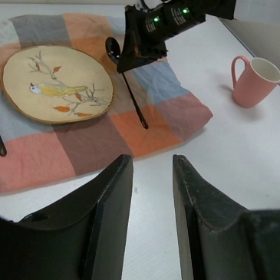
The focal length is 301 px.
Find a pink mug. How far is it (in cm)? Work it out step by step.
Location: (252, 80)
Edges: (256, 58), (256, 104)
Size in pixels = 104 - 58 = 46 px
Physical size ≈ 10.8 cm
Depth = focal length · physical size / size in pixels = 301 · 10.8 / 46 = 70.7 cm
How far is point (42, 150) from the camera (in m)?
0.466
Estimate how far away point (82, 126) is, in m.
0.519
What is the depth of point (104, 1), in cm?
79.2
